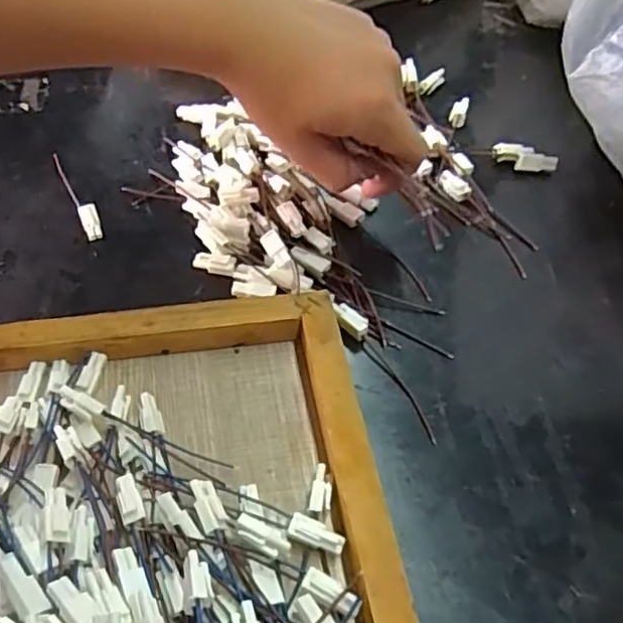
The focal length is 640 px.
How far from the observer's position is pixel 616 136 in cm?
45.1

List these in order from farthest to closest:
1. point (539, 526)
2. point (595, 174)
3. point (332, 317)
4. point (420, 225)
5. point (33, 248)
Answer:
point (595, 174)
point (420, 225)
point (33, 248)
point (332, 317)
point (539, 526)

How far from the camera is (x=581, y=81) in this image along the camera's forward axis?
459 millimetres

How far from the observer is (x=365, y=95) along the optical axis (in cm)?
35.7

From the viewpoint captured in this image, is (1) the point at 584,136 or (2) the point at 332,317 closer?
(2) the point at 332,317

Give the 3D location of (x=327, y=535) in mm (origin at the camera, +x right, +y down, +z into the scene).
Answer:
(6, 101, 277)

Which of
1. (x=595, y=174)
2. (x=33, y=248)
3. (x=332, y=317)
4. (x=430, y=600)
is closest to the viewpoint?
(x=430, y=600)

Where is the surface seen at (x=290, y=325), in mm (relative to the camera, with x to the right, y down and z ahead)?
(-14, 10, 358)

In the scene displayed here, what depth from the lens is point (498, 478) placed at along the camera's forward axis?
12.79 inches

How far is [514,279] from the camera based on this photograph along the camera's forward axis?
0.540 m

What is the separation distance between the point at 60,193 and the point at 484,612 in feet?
1.196

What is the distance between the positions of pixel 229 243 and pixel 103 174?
0.129 meters

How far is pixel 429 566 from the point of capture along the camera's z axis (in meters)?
0.291

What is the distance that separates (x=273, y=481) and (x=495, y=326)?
0.300 meters

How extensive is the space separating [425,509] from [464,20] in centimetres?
47.9

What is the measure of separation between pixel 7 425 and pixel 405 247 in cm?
26.8

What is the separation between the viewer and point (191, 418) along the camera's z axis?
1.060 ft

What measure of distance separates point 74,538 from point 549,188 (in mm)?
442

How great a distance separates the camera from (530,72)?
1.856 feet

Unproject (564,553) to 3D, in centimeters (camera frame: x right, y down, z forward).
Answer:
(11.3, 11.4, 30.3)

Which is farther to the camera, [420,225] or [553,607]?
[420,225]

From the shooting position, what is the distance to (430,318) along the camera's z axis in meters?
0.389
